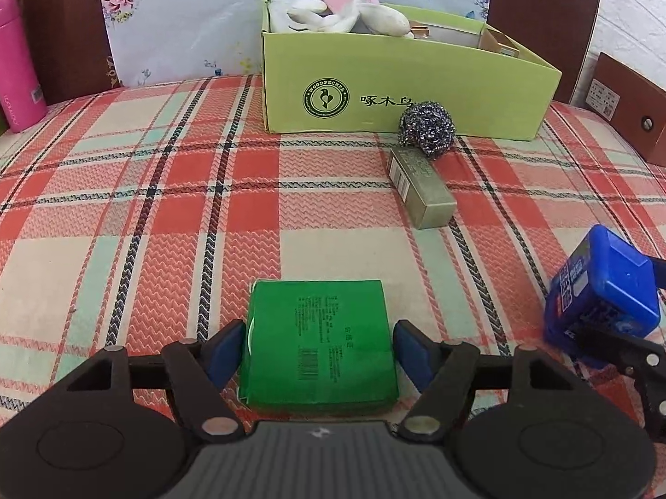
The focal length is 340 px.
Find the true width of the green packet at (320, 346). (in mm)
60 mm
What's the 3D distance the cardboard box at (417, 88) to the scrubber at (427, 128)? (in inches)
2.3 in
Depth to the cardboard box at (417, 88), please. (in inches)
9.8 in
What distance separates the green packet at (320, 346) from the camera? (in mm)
132 mm
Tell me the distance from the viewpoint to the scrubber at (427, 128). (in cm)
21.6 cm
